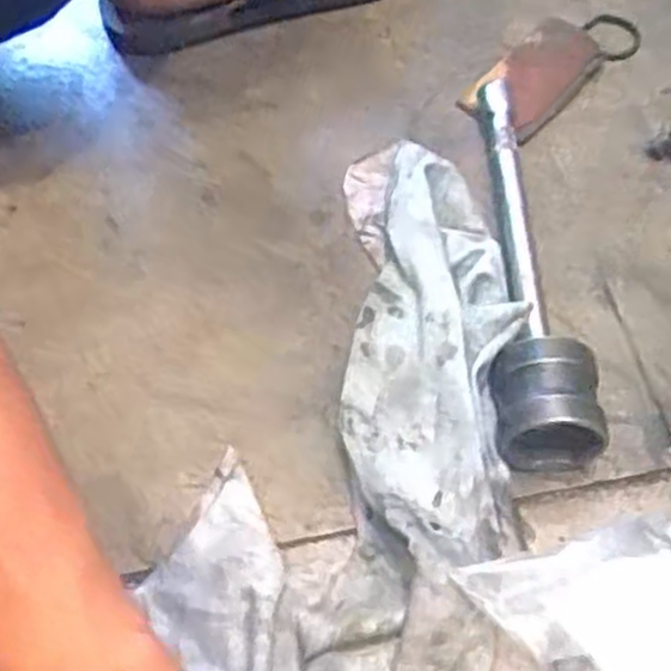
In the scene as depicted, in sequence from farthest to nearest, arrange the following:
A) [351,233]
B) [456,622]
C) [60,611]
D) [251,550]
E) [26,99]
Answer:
[26,99]
[351,233]
[251,550]
[456,622]
[60,611]

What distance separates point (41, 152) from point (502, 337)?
0.349 m

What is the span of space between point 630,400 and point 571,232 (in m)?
0.113

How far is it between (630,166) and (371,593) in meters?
0.298

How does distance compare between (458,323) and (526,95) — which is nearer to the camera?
(458,323)

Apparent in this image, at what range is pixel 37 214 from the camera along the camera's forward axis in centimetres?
57.8

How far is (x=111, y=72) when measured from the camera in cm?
64.5

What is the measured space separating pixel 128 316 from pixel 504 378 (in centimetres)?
23.1

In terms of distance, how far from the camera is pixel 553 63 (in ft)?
1.892

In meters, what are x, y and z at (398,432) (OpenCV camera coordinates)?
(0.031, 0.047, 0.444)

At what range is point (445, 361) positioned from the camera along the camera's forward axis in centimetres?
44.5

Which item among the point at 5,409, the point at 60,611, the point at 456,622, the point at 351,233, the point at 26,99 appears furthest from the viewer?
the point at 26,99

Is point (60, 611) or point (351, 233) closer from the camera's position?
point (60, 611)

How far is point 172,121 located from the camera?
0.616 meters

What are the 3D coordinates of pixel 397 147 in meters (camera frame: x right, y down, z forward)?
(0.038, -0.114, 0.553)

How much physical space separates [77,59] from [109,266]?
187mm

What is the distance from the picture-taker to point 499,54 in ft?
1.941

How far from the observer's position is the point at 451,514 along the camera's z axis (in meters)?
0.417

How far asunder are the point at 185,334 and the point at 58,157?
0.171 metres

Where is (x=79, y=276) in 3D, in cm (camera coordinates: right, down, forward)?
(-15.4, -3.5, 55.8)

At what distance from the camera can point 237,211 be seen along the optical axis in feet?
1.883

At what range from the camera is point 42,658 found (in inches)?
10.73

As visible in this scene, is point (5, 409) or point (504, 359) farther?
point (504, 359)
